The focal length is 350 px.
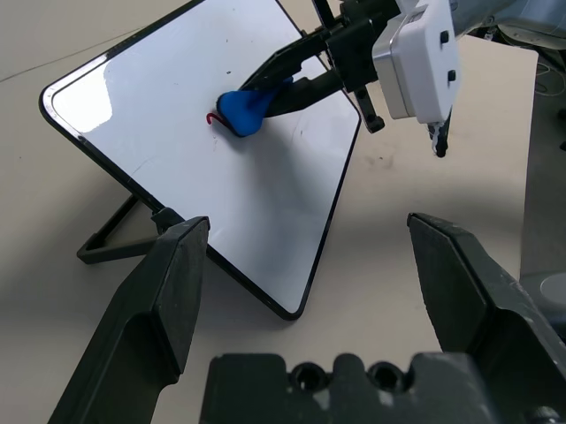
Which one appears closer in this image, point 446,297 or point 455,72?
point 446,297

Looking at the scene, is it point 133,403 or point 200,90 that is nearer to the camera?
point 133,403

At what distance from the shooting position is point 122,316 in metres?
0.07

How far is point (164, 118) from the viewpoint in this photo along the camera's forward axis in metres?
0.23

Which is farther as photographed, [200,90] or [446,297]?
[200,90]

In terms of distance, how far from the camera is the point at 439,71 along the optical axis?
0.580 feet

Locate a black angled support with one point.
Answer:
(113, 253)

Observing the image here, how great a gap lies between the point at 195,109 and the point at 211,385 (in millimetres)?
221

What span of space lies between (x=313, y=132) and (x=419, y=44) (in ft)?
0.65

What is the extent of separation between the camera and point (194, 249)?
106 millimetres

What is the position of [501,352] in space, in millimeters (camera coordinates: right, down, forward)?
(49, 31, 78)

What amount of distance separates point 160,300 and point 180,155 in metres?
0.17

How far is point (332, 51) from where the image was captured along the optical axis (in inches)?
9.05

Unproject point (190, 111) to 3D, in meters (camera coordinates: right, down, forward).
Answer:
(-0.066, -0.072, 0.244)

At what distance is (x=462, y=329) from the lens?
0.286ft

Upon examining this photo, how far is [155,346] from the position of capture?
0.08 metres

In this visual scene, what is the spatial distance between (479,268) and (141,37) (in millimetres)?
243

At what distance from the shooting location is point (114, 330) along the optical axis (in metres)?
0.07
